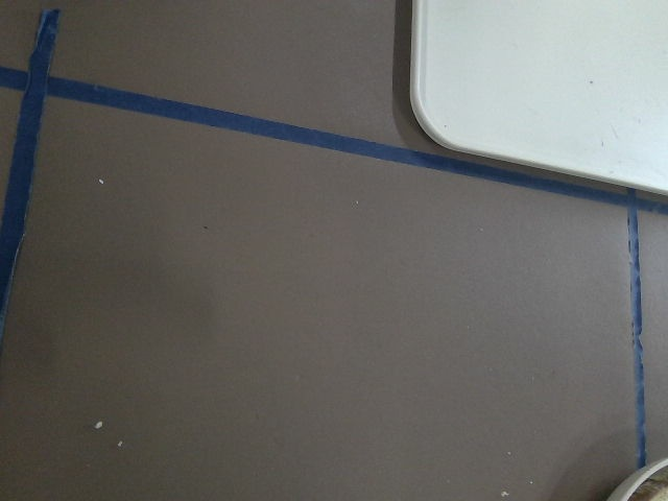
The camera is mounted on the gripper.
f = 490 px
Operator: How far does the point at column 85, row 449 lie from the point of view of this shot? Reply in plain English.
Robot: Looks like 22.0 cm.
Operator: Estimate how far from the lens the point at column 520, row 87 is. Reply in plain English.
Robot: It's roughly 34.1 cm from the lens.
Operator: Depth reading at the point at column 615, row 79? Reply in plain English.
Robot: Somewhere near 38.0 cm.
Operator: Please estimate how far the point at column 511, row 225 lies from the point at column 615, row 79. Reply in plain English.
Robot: Around 16.5 cm, point to point.
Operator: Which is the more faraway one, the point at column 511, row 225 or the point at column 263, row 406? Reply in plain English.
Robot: Probably the point at column 511, row 225.
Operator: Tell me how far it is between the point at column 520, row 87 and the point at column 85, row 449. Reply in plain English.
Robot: Estimated: 34.1 cm.
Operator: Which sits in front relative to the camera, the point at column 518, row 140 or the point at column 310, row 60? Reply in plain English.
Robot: The point at column 310, row 60 is the nearer one.
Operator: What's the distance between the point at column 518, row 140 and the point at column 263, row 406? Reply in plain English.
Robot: My estimate is 24.0 cm.
